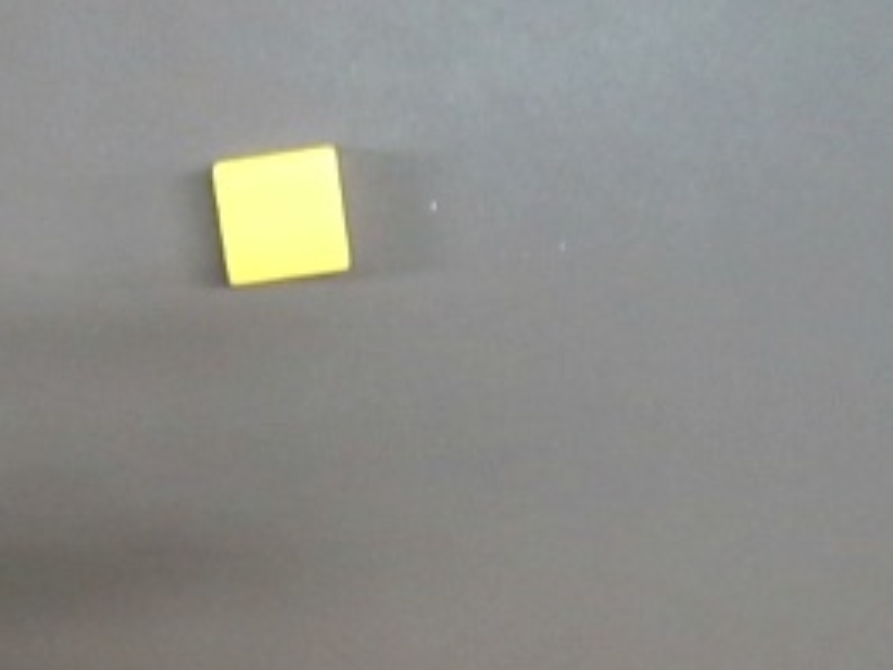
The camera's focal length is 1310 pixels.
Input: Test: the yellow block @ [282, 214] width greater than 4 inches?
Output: nope
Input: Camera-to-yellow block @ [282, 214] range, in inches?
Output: 20.9 inches
